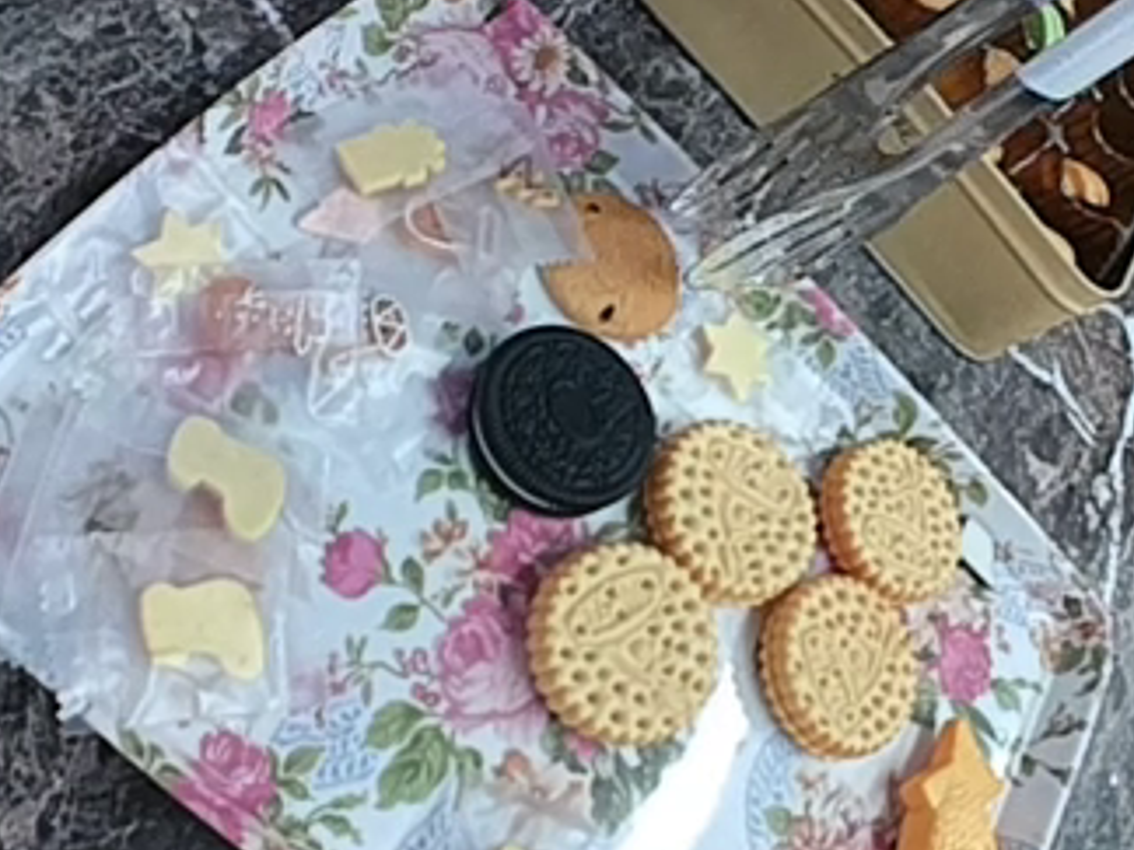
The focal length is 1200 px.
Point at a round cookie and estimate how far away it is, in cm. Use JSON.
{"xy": [726, 498], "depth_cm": 30.0}
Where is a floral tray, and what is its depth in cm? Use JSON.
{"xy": [418, 725], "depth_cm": 25.2}
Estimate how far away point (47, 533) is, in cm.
20.8
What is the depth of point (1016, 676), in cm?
36.4
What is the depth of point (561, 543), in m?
0.282
